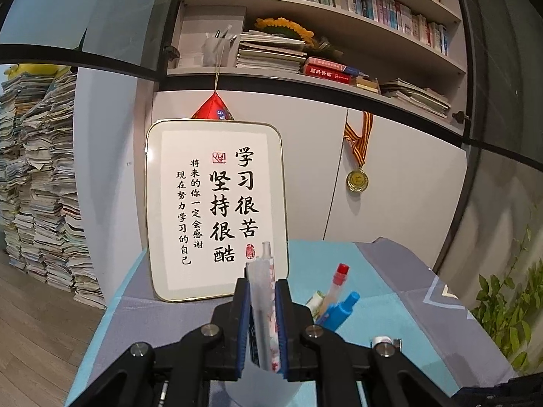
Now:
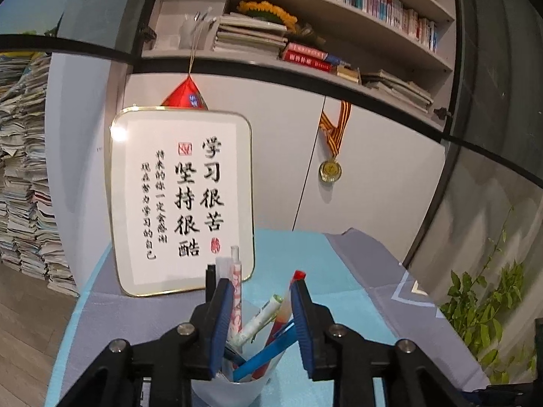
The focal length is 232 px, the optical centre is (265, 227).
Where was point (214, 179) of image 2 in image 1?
[248, 187]
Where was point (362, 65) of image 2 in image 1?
[379, 75]
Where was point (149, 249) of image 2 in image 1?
[184, 255]
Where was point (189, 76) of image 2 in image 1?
[215, 92]
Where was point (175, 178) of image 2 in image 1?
[210, 186]
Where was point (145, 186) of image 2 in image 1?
[181, 193]
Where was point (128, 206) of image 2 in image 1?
[164, 212]
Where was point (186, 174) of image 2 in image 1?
[220, 182]
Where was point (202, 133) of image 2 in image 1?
[235, 142]
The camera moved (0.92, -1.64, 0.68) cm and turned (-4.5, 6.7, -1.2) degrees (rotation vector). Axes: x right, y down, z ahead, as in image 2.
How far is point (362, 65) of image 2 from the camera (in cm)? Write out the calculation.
In image 1: (379, 75)
Lens distortion: too large to triangulate
Depth ≈ 66.8 cm
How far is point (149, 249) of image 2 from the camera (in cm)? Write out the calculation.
In image 1: (184, 255)
Lens distortion: too large to triangulate
Depth ≈ 25.8 cm
